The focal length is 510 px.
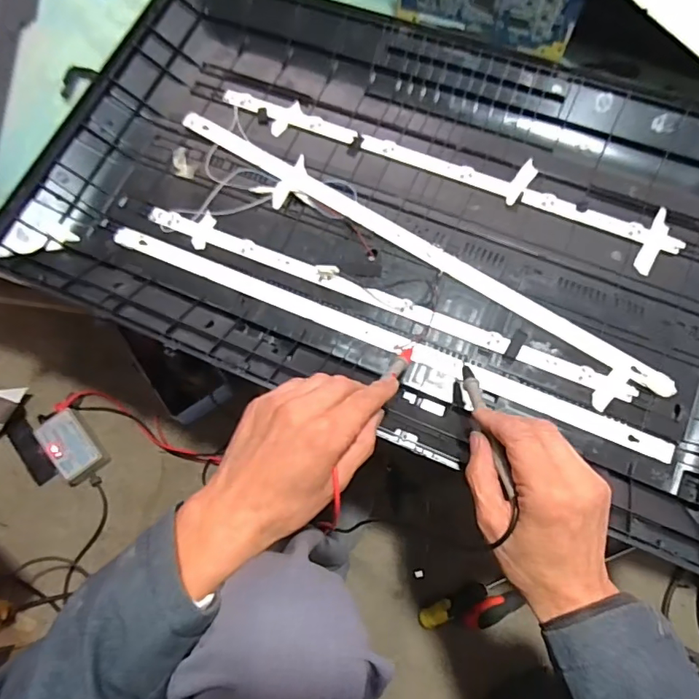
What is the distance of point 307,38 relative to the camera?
579mm

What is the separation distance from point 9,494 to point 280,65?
679mm

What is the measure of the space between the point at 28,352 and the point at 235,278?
50.0 centimetres

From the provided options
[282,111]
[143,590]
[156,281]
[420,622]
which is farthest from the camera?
[420,622]

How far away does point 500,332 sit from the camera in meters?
0.477

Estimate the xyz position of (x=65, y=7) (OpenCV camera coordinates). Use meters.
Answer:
(-0.337, -0.405, 0.629)

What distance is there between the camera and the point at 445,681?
0.647 metres

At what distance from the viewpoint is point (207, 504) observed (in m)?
0.329

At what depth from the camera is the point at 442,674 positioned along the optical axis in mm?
651

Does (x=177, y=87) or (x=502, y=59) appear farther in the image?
(x=177, y=87)

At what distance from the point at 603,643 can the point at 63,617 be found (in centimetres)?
33.4

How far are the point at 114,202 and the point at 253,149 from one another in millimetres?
156

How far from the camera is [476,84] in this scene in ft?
1.788

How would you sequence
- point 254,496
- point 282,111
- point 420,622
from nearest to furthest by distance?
point 254,496 → point 282,111 → point 420,622

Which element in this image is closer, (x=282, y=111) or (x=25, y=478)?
(x=282, y=111)

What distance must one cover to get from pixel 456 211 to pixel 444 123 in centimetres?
10.6

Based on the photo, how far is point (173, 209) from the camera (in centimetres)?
53.5

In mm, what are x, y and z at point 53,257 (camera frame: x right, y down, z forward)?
(-296, -91, 516)

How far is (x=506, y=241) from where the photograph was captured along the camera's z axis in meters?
0.503

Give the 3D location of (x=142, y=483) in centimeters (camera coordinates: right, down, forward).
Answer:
(-29.9, 19.5, 72.9)

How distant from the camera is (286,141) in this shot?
557 millimetres

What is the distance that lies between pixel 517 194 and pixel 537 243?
0.057m

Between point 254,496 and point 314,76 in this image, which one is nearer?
point 254,496
